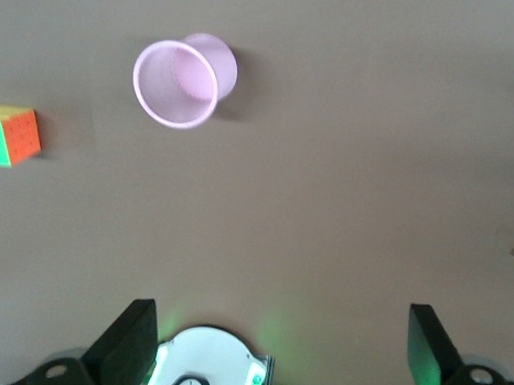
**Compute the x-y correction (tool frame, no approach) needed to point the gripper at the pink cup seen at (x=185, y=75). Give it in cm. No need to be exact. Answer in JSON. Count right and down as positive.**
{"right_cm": -14, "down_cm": -14}

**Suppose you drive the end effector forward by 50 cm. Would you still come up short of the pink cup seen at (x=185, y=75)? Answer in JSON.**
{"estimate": false}

